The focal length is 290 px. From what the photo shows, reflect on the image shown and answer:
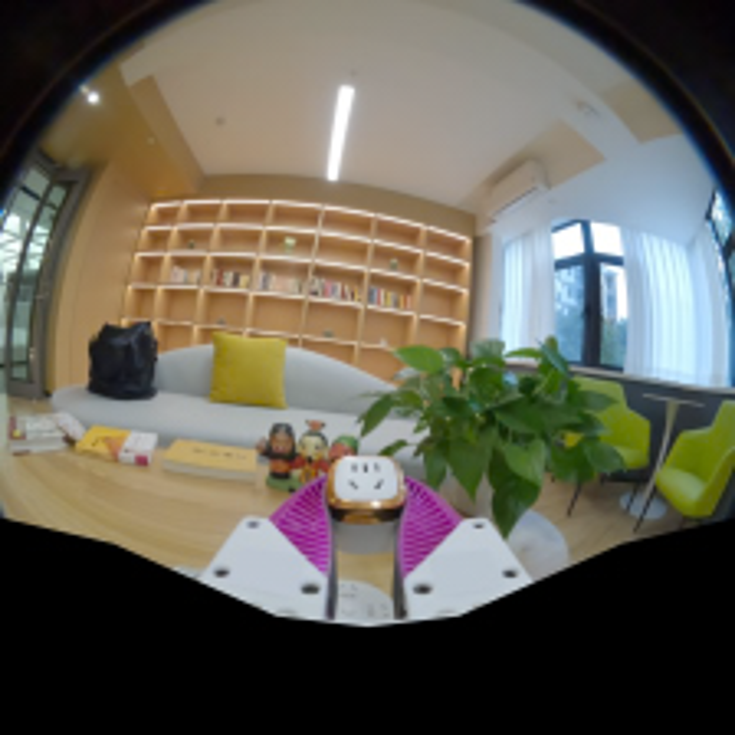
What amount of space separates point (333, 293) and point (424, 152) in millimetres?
1680

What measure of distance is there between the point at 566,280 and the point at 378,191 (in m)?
2.208

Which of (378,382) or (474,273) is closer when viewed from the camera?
(378,382)

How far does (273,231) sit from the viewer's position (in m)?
2.580

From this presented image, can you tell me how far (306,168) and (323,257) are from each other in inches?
39.44

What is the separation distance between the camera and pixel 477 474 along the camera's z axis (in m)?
0.303

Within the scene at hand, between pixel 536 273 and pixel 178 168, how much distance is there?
12.001ft

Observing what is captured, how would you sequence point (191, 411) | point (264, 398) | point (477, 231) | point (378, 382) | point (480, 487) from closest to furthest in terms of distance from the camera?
point (480, 487)
point (191, 411)
point (264, 398)
point (378, 382)
point (477, 231)

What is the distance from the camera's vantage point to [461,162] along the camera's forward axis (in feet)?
6.696

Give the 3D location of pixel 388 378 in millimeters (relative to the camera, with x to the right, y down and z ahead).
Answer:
(220, 131, 3012)

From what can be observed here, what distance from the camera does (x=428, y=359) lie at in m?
0.407

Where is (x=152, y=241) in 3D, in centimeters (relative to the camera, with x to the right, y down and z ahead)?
(-242.0, -140.8, 228.1)

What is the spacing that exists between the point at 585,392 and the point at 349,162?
281.2 centimetres

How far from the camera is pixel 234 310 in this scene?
272.7cm

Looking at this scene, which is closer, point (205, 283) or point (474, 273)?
point (205, 283)

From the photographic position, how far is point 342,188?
259.9cm

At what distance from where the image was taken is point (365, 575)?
29.2 cm

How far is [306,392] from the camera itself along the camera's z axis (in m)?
1.467

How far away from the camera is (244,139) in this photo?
1.772 metres

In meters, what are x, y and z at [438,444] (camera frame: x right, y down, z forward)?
(0.114, 0.127, 0.448)

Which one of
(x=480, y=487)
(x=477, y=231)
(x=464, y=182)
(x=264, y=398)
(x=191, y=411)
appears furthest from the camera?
(x=477, y=231)

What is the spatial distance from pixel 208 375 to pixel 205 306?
164.8 cm

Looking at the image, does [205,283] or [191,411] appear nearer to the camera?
[191,411]
